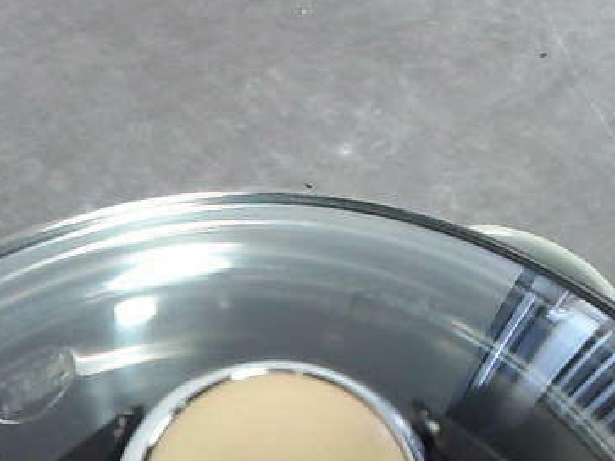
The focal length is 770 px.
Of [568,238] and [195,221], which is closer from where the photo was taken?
[195,221]

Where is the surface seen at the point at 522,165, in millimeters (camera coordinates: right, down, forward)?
(129, -39, 472)

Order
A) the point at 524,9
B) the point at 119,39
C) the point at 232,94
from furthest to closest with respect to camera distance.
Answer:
the point at 524,9
the point at 119,39
the point at 232,94

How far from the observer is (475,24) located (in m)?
0.580

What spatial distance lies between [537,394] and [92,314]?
10.6 centimetres

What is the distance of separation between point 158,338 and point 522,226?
29.6cm

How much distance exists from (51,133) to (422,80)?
0.797 feet

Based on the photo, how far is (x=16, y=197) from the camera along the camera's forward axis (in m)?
0.416

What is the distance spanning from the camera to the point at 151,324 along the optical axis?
7.34 inches

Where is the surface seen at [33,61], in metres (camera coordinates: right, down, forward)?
(-0.180, -0.110, 0.506)

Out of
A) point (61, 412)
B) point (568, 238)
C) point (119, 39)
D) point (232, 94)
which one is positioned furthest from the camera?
point (119, 39)

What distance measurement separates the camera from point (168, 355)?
7.30 inches

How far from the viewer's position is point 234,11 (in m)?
0.570

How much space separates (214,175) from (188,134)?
4.0 cm

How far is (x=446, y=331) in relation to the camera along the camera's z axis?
185mm

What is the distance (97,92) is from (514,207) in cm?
26.5

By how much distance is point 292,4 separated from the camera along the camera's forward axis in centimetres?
58.1

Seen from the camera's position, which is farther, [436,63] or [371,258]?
[436,63]

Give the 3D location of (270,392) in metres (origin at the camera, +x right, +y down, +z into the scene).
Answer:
(-0.005, 0.023, 0.108)

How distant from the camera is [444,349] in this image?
7.25 inches

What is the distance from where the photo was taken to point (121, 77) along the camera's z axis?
502 mm

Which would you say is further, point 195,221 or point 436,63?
point 436,63
